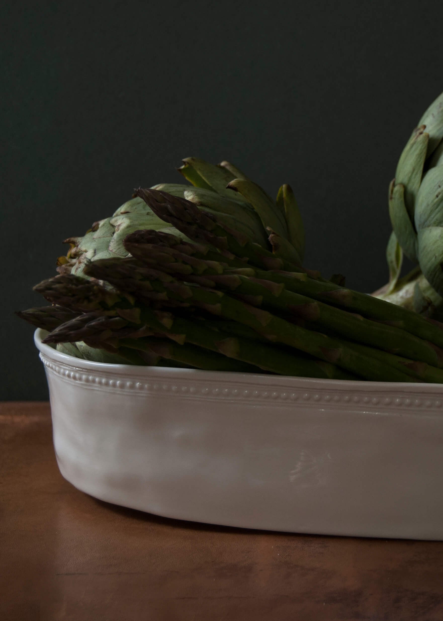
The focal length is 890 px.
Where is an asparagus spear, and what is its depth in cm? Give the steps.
Pixel: (246, 316)
Edges: (95, 261), (410, 381)
Size in the image = √((410 - 95)² + (381 - 261)²) = 337 px
Physical size ≈ 13.7 cm
Distance = focal length · physical size / size in the image = 890 · 13.7 / 337 = 36.2 cm
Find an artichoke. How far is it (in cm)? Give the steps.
Pixel: (208, 197)
Edges: (57, 267), (292, 191)
Size in the image = √((292 - 57)² + (267 - 191)²) = 247 px
Physical size ≈ 11.7 cm
Distance = focal length · physical size / size in the image = 890 · 11.7 / 247 = 42.2 cm
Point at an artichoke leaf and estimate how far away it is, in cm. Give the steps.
Pixel: (412, 167)
Edges: (411, 219), (420, 126)
Size in the image = √((420 - 411)² + (219 - 126)²) = 93 px
Physical size ≈ 4.9 cm
Distance = focal length · physical size / size in the image = 890 · 4.9 / 93 = 46.9 cm
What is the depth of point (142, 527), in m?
0.384
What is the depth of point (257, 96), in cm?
59.5
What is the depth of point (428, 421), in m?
0.361
